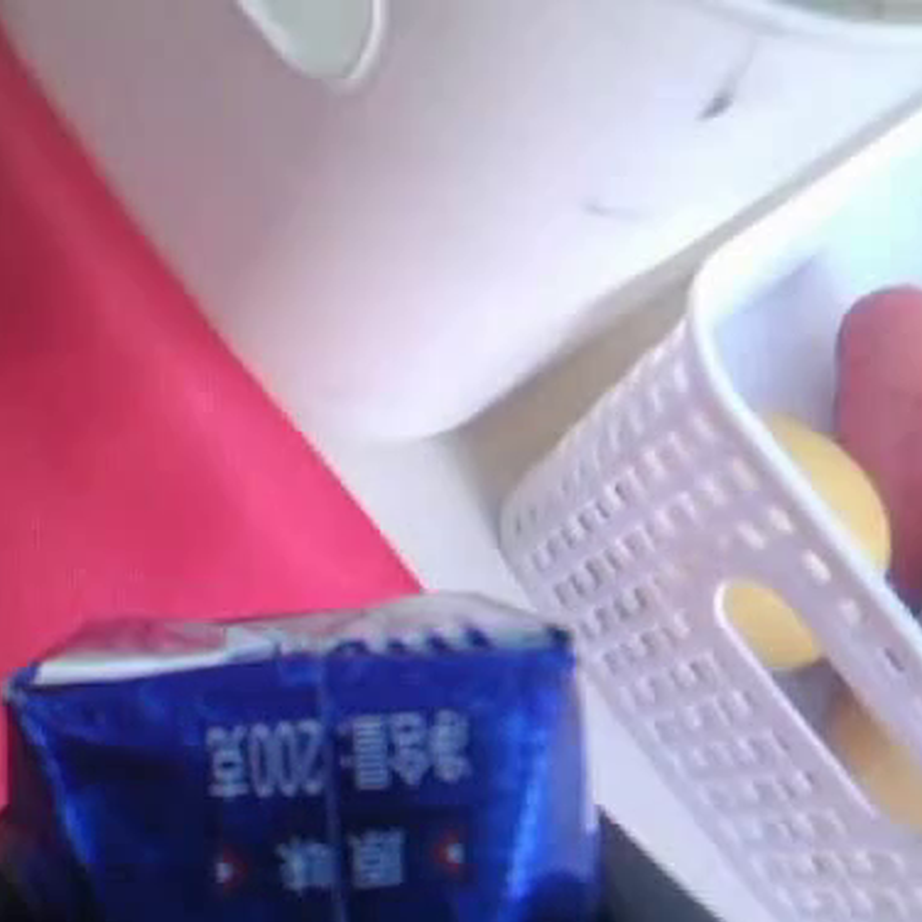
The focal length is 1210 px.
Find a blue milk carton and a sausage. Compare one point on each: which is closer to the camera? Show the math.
Blue milk carton: pixel (302, 810), depth ≈ 8.1 cm
Sausage: pixel (901, 403), depth ≈ 28.0 cm
Compare the depths: 8.1 < 28.0
Answer: blue milk carton
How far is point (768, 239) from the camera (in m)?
0.202
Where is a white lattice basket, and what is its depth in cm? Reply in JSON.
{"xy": [744, 611], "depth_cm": 22.1}
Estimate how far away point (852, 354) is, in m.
0.293
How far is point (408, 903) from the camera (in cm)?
8.1
